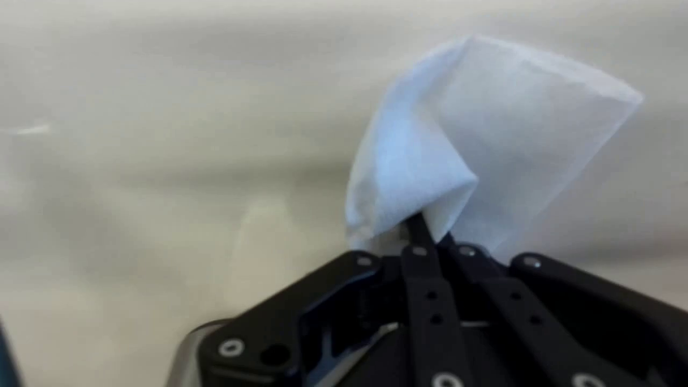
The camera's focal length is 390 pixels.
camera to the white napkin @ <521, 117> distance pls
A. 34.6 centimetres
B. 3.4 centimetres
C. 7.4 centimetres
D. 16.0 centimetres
D
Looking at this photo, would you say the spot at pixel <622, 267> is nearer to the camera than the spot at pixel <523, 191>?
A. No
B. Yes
A
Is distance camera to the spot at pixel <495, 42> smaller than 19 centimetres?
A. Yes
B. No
A
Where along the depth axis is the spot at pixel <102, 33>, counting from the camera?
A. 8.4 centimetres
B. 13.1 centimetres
B
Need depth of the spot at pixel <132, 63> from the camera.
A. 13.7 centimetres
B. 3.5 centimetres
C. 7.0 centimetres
A
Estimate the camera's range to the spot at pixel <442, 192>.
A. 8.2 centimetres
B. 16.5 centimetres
B
